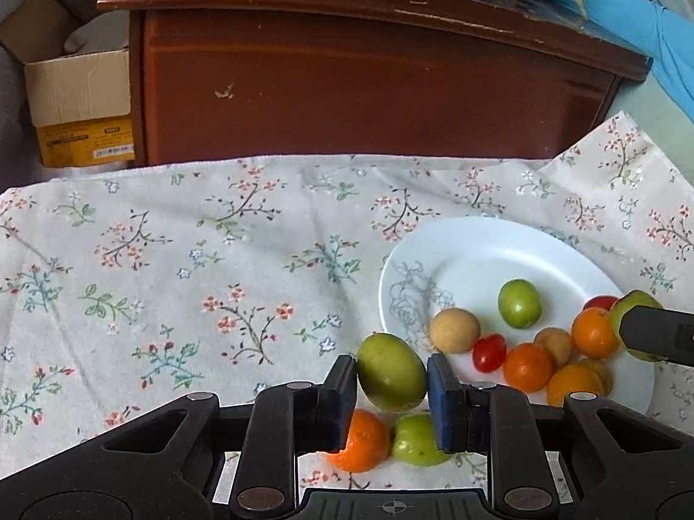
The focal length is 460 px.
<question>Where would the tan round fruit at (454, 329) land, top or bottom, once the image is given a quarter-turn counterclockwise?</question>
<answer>Top</answer>
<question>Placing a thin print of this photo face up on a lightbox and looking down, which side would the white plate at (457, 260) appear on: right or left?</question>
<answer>Right</answer>
